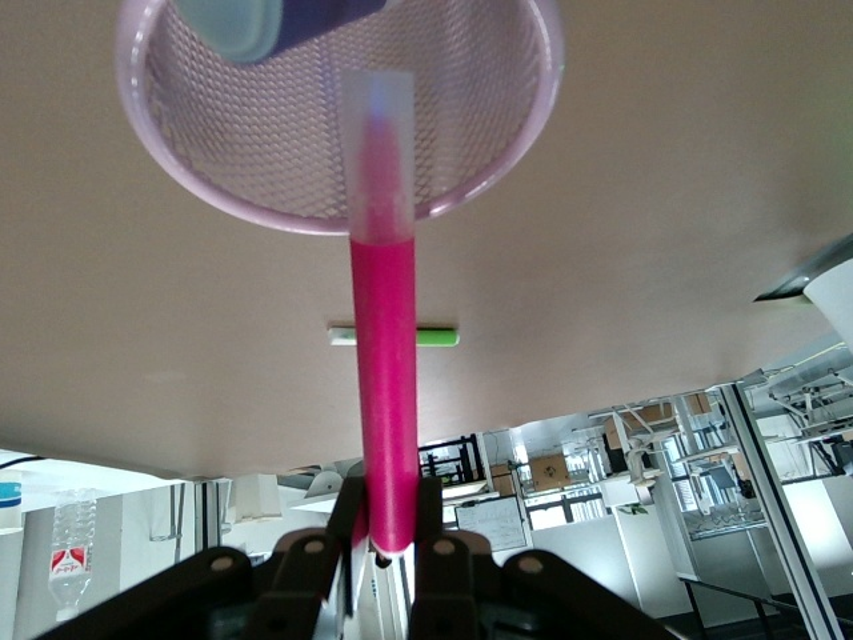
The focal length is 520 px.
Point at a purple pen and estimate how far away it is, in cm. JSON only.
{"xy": [267, 20], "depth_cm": 6.9}
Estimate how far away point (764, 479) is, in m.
1.117
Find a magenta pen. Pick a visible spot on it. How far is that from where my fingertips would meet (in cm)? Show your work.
Where the fingertips would meet: at (395, 509), depth ≈ 16.4 cm
Magenta pen: at (384, 375), depth ≈ 12.9 cm
Ahead = object depth − fingertip depth = 12.9 − 16.4 = -3.5 cm
Right of the fingertips ≈ 0.0 cm
Down from the fingertips ≈ -4.6 cm
Total distance = √(ahead² + right² + down²) = √((-3.5)² + 0.0² + (-4.6)²) = 5.8 cm
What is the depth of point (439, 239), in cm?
34.5
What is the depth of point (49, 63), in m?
0.186
